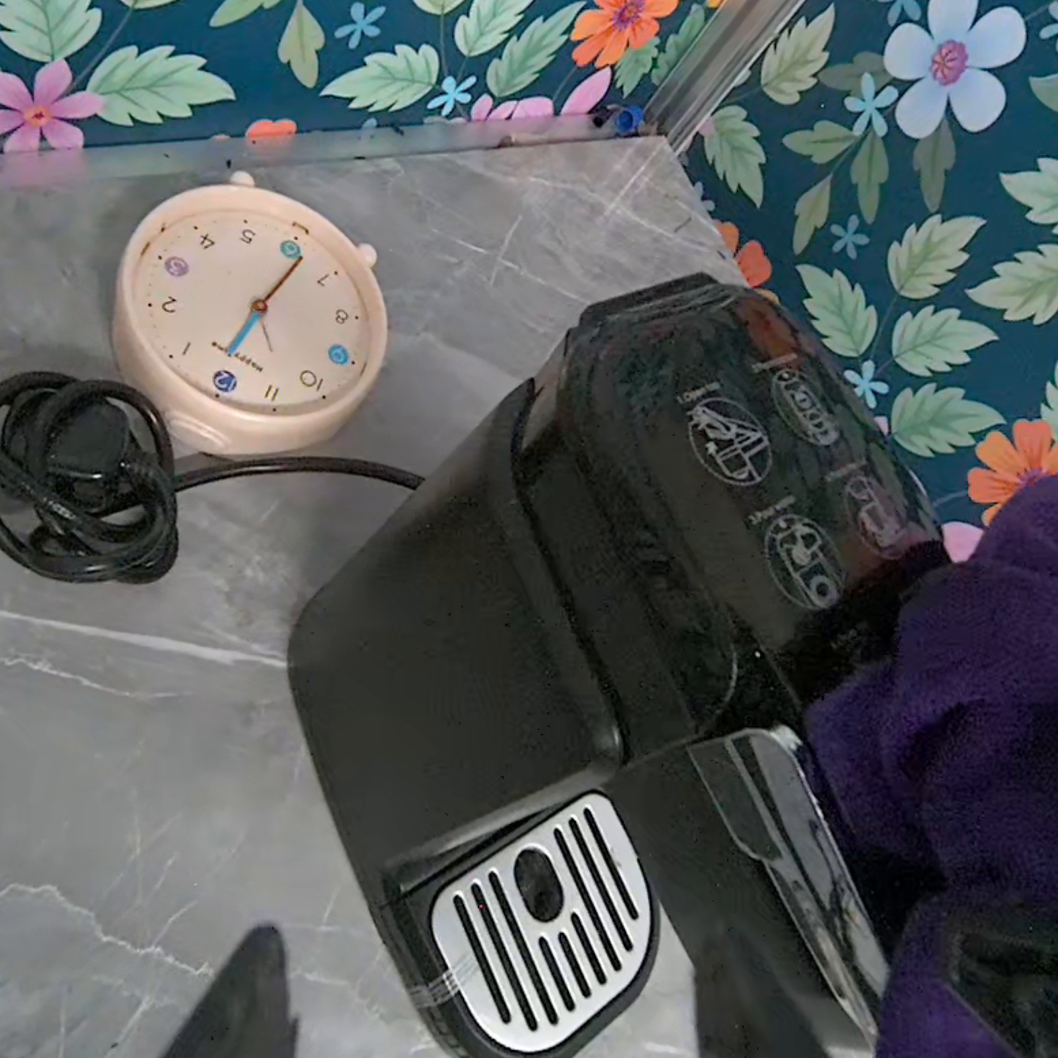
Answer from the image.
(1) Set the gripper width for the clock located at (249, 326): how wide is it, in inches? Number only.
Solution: 4.9
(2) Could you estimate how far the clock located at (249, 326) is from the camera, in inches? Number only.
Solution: 16.8
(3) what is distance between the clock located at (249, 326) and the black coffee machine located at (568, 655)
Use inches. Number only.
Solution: 9.7
